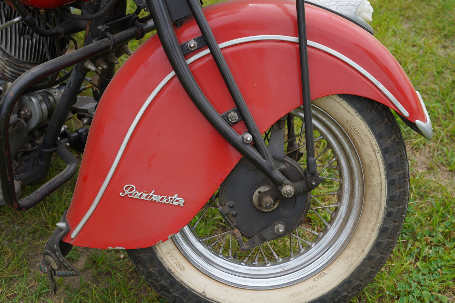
1. Find the depth of the chrome fender trim stripe at (x=198, y=57). I need it in centimeters.
approx. 113.8 centimeters
2. Straight-line distance, the roadmaster script badge at (x=151, y=196) to the chrome fender trim stripe at (x=198, y=57), in centimeters?
approx. 31.4 centimeters
3. What's the distance to the wheel hub at (x=256, y=208) from the camera position, in centimeters?
approx. 128.0 centimeters
4. From this vantage point, how far off is the chrome fender tip at (x=425, y=125), in centimeters?
approx. 118.0 centimeters
5. Looking at this photo, what's the depth of the roadmaster script badge at (x=151, y=196), in centimeters?
approx. 117.5 centimeters
6. Between the chrome fender tip at (x=425, y=125) and the spot at pixel (x=36, y=254), what's the distance, in centimeters?
approx. 111.1 centimeters
